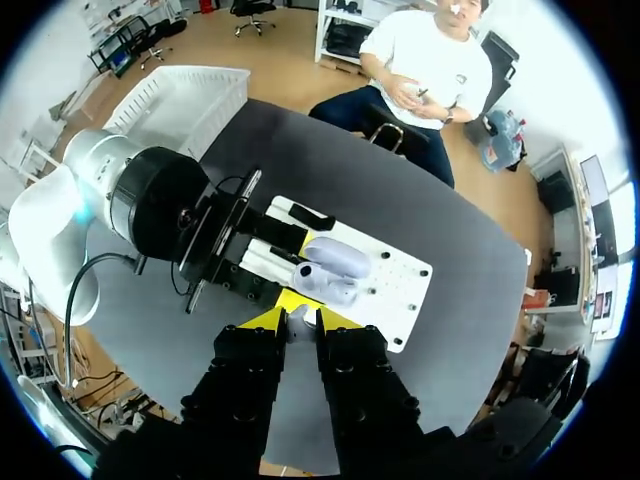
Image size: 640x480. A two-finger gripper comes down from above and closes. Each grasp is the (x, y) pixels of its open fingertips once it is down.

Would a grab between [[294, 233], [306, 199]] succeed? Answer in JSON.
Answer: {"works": true}

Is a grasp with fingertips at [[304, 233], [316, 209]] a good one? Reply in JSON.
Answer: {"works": true}

